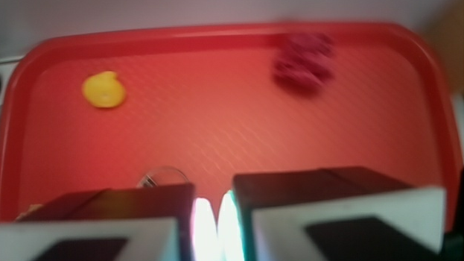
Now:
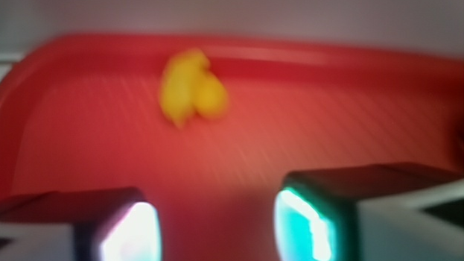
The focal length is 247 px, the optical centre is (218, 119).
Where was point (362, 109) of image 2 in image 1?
[222, 61]
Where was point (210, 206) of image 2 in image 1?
[135, 123]
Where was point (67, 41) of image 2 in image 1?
[48, 42]
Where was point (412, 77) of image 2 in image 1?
[252, 38]
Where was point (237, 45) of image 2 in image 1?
[146, 33]
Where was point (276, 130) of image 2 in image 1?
[172, 78]
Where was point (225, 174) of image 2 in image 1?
[143, 105]
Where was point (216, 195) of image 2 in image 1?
[138, 117]
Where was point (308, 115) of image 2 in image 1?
[190, 68]
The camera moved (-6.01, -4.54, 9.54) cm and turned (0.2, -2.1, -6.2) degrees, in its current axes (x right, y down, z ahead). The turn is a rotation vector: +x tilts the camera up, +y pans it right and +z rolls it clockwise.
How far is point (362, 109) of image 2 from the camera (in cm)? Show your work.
Same point in image 1: (222, 61)
Lens distortion: small
Corrected for the turn = (222, 61) rotated by (-0.2, 2.1, 6.2) degrees = (237, 63)
Shift in x = 237 - 362 = -125 px
Pixels from centre = 237 - 218 = 19 px
Depth = (focal length * move right - pixels from centre * move ahead) / shift = (247 * (-6.01) - 19 * 9.54) / (-125) = (-1484.47 - 181.26) / (-125) = -1665.73 / (-125) = 13.3 cm
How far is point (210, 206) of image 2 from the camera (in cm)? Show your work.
Same point in image 1: (135, 123)
Lens distortion: small
Corrected for the turn = (135, 123) rotated by (-0.2, 2.1, 6.2) degrees = (145, 115)
Shift in y = 115 - 206 = -91 px
Pixels from centre = 115 - 119 = -4 px
Depth = (focal length * move down - pixels from centre * move ahead) / shift = (247 * (-4.54) - (-4) * 9.54) / (-91) = (-1121.38 - (-38.16)) / (-91) = -1083.22 / (-91) = 11.9 cm
